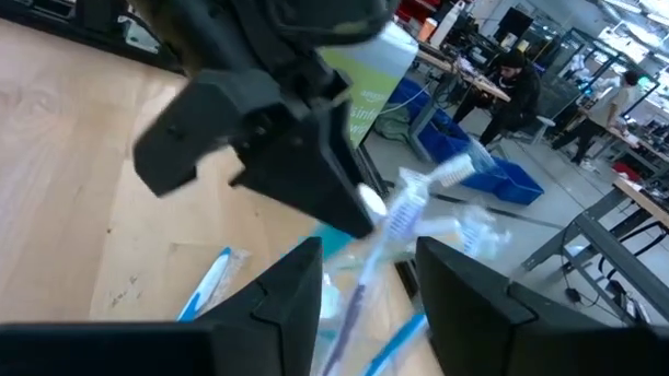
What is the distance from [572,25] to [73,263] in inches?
233.34

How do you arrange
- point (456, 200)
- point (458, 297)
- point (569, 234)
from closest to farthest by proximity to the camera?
point (458, 297) → point (569, 234) → point (456, 200)

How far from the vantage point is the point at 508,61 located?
3.12m

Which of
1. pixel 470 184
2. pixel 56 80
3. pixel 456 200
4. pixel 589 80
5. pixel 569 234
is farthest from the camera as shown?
pixel 589 80

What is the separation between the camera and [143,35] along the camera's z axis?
0.48m

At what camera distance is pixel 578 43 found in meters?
4.64

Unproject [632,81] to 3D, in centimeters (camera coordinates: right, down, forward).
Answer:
(387.1, -138.7, 454.7)

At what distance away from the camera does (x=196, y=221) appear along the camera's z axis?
333mm

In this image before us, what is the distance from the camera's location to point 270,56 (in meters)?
0.17

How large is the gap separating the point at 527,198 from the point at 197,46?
3.64 meters

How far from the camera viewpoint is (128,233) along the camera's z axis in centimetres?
29.0

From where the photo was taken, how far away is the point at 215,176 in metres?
0.39

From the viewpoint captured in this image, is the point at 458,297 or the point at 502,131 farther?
the point at 502,131

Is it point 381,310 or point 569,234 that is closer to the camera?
point 381,310

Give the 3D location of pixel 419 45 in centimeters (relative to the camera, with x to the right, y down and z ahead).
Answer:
(58.1, -97.1, 239.6)

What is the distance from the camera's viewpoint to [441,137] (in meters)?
3.07

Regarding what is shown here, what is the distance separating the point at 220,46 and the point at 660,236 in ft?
10.34

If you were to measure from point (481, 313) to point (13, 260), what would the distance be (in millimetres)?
297

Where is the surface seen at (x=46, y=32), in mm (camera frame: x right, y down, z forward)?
(-352, -191, 429)

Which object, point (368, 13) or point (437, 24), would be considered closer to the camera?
point (368, 13)

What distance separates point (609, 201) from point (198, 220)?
2.50 metres

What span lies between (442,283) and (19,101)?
0.42 m

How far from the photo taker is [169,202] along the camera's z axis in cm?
33.3
